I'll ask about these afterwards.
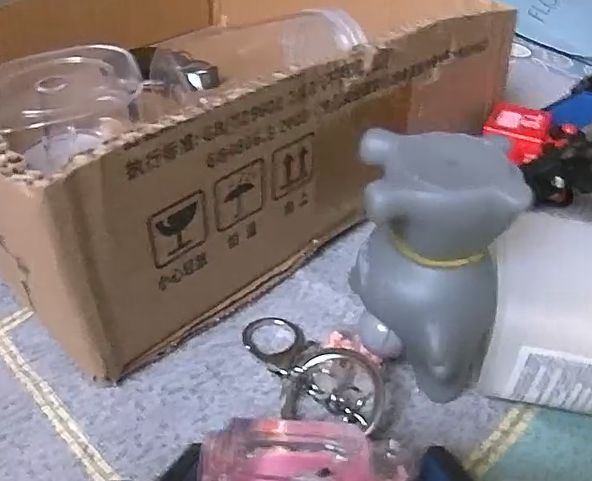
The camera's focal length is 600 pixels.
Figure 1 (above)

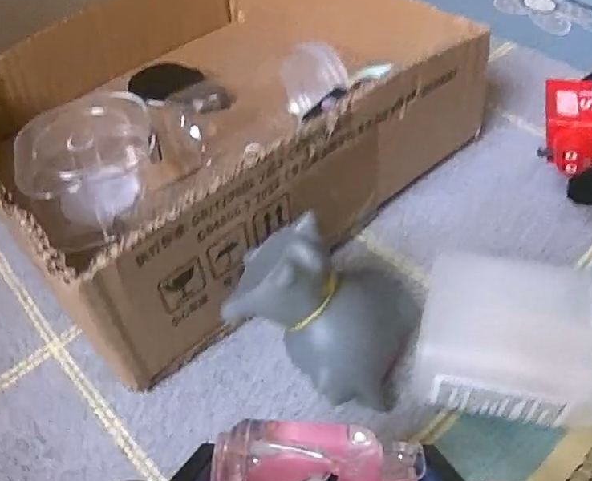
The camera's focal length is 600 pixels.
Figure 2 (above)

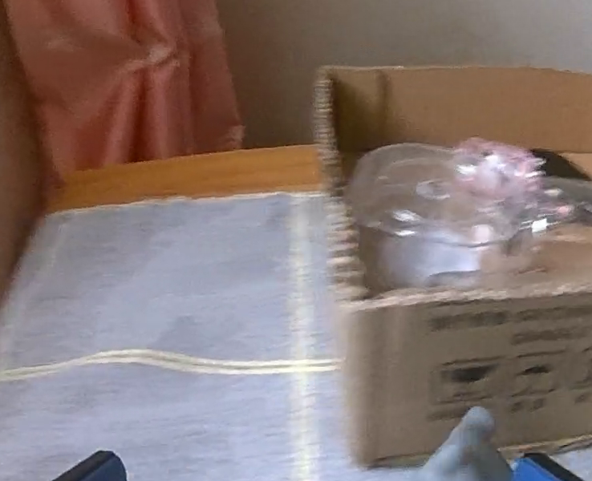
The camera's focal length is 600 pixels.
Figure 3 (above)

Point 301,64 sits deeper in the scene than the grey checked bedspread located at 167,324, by 66.3 cm.
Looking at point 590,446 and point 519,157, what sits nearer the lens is point 590,446.
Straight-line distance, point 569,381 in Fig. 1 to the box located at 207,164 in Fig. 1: 12.8 cm.
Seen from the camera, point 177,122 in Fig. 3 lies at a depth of 67.0 cm.
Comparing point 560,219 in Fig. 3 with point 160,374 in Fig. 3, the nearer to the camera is point 160,374 in Fig. 3.
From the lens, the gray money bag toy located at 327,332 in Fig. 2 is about 21.9 cm away.
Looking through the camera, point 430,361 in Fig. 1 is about 16.7 cm away.
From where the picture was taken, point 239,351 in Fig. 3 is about 26.0 cm away.
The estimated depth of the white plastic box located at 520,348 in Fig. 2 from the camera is 21.3 cm.
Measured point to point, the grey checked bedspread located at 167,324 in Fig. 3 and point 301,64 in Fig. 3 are 74.1 cm apart.
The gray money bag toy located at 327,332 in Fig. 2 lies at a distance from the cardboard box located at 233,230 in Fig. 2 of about 5.7 cm.
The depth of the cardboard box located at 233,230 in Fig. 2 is 23.9 cm.
